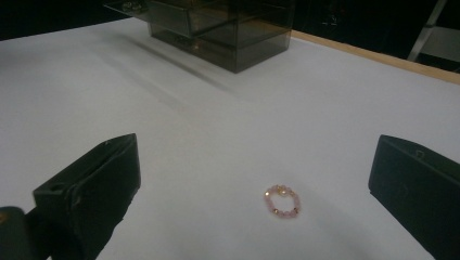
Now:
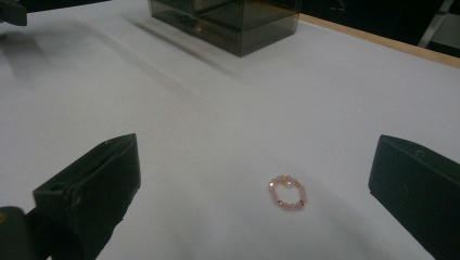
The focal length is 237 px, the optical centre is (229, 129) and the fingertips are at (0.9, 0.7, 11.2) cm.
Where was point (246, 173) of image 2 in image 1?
[243, 183]
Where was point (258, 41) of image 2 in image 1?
[253, 58]
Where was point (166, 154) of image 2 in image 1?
[165, 166]
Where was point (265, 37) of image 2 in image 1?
[259, 54]
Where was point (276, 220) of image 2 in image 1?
[271, 227]
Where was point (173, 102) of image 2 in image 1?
[172, 117]
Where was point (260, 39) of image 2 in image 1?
[255, 56]
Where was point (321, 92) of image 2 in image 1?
[314, 105]
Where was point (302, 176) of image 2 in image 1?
[296, 185]
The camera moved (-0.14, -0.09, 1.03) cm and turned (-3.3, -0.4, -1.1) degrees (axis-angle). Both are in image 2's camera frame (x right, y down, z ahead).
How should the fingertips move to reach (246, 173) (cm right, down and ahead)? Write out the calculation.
In image 1: (243, 183)
Lens distortion: small
With the camera's turn undone = (243, 183) rotated by (3.3, 0.4, 1.1) degrees = (244, 169)
Shift in y = 169 - 173 = -4 px, too small to triangulate
Depth by eye: about 17.9 cm
Right of the camera = (x - centre x) * depth / focal length = (246 - 229) * 17.9 / 237 = 1.3 cm
Down from the camera = (y - centre y) * depth / focal length = (173 - 129) * 17.9 / 237 = 3.3 cm
From the fingertips = (right, down, depth) - fingertips = (1.3, 3.3, 17.9) - (0.9, 0.7, 11.2) = (0.4, 2.6, 6.7) cm
Is that point where the fingertips would close? no
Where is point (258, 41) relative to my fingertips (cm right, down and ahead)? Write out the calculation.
In image 1: (253, 58)
Lens distortion: small
With the camera's turn undone = (253, 58) rotated by (3.3, 0.4, 1.1) degrees = (257, 43)
Shift in y = 43 - 41 = 2 px, too small to triangulate
Depth by eye: about 32.8 cm
Right of the camera = (x - centre x) * depth / focal length = (258 - 229) * 32.8 / 237 = 4.0 cm
Down from the camera = (y - centre y) * depth / focal length = (41 - 129) * 32.8 / 237 = -12.2 cm
From the fingertips = (right, down, depth) - fingertips = (4.0, -12.2, 32.8) - (0.9, 0.7, 11.2) = (3.1, -12.9, 21.6) cm
Is that point where the fingertips would close? no
